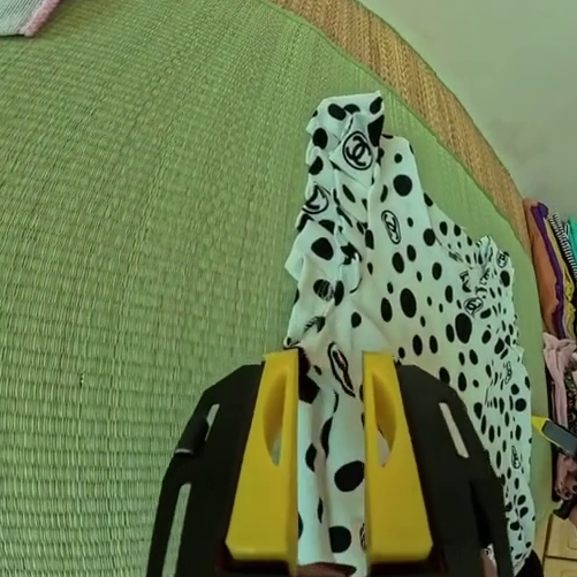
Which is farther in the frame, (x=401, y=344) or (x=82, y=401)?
(x=401, y=344)

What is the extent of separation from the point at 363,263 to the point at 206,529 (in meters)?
0.258

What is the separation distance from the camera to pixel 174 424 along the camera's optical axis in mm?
169

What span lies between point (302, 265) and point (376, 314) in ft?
0.288

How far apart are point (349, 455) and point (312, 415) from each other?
0.144ft

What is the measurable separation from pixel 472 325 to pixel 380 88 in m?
0.392

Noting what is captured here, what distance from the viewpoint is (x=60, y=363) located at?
145 mm

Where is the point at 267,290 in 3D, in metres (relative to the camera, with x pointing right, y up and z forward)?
(-0.015, -0.001, 0.234)

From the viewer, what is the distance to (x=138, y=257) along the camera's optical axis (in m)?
0.188

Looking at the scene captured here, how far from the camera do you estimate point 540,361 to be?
2.194ft

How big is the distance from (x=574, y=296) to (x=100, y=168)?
1.125m

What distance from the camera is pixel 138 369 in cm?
16.8

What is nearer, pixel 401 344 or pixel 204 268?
pixel 204 268

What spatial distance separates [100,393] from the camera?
152mm

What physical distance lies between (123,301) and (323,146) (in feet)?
0.744

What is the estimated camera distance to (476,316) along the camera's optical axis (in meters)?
0.429

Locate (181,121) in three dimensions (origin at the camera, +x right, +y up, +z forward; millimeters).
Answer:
(-83, 131, 233)

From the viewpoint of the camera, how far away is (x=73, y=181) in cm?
17.6

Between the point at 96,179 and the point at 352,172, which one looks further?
the point at 352,172

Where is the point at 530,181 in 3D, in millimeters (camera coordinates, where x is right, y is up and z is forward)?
(813, 426, 919)

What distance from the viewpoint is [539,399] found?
2.020ft

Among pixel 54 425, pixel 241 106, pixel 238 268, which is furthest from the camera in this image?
pixel 241 106

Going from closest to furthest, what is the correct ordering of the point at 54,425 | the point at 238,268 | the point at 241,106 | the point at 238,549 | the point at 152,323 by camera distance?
the point at 238,549 → the point at 54,425 → the point at 152,323 → the point at 238,268 → the point at 241,106
